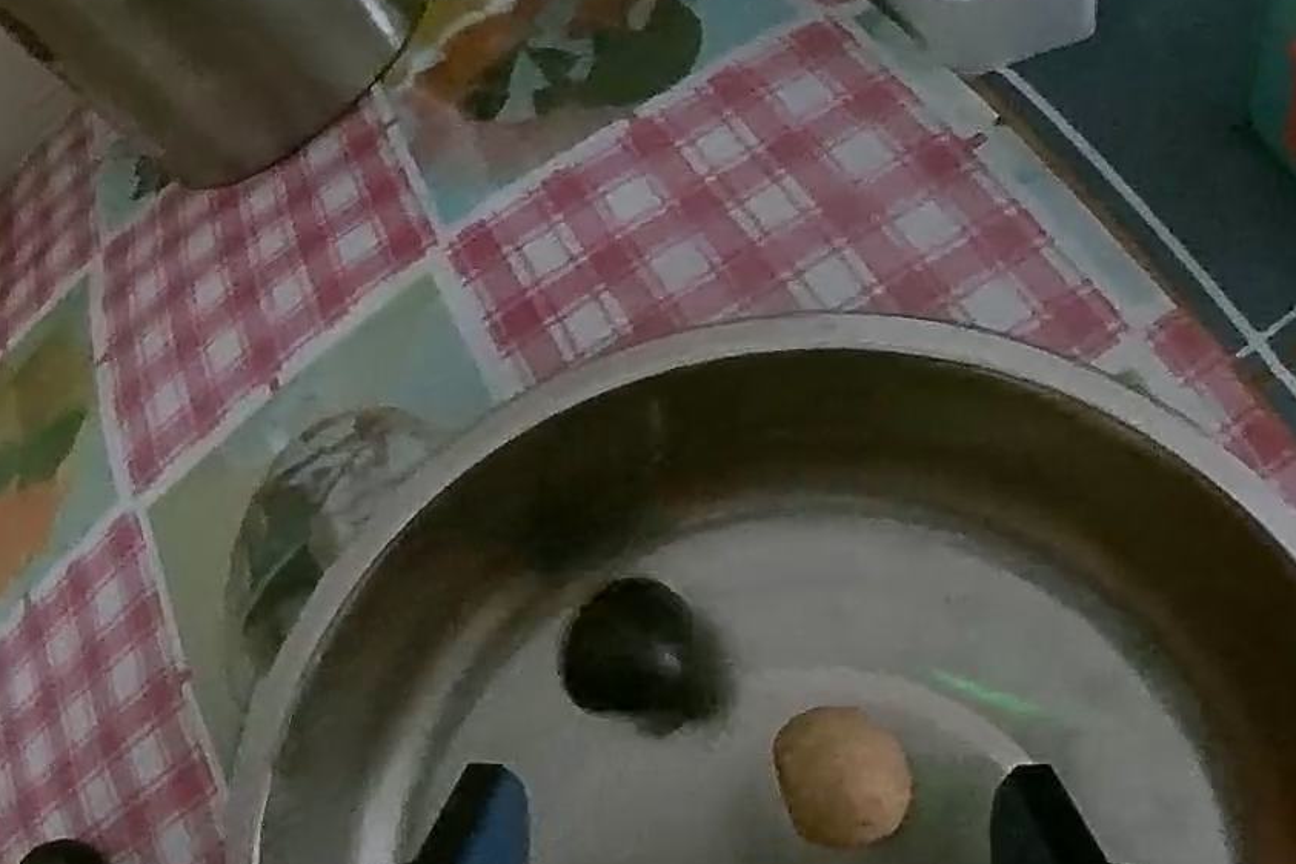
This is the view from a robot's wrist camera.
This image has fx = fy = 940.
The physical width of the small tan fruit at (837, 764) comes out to 1 inch.
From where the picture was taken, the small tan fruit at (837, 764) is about 6 inches away.
